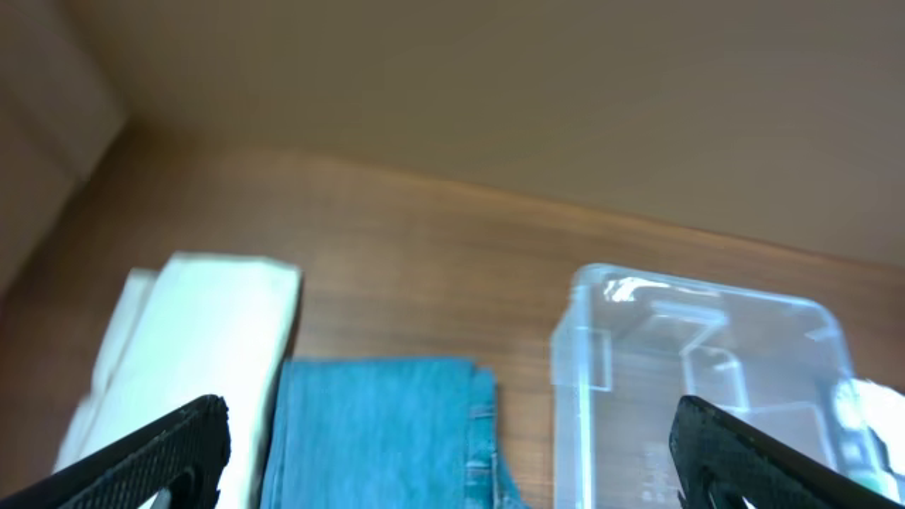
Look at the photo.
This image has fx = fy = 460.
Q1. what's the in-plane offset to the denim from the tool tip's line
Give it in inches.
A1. Left: 3 inches and down: 11 inches

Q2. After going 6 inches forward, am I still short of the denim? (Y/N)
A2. Y

